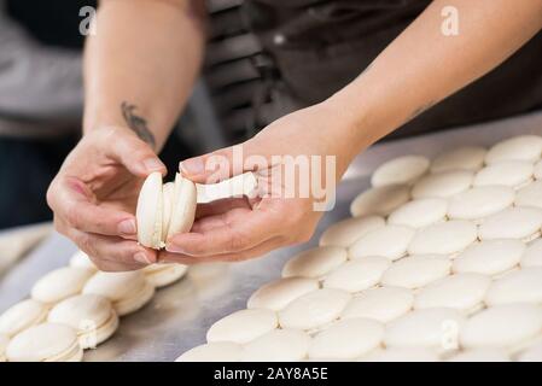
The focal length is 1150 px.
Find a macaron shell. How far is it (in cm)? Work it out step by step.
Position in the image: (150, 211)
Endpoints: (149, 246), (152, 173)
Span in the image = sqrt((152 - 149)**2 + (246 - 173)**2) = 73 px
True span ~ 4.8 cm
Distance from the camera = focal length * true span / span in the image = 1150 * 4.8 / 73 = 75.6 cm
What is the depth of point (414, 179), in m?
0.92
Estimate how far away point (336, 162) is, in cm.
76.4
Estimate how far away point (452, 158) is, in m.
0.93
